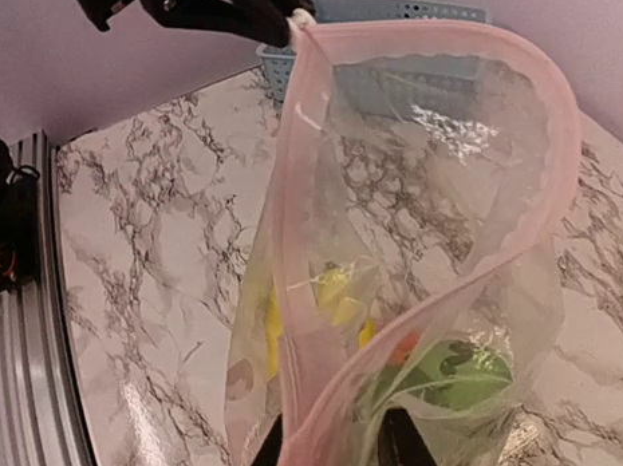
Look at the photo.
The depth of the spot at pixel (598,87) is 533 mm.
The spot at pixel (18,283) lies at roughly 478 mm from the camera.
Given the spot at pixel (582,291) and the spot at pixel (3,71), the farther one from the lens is the spot at pixel (3,71).
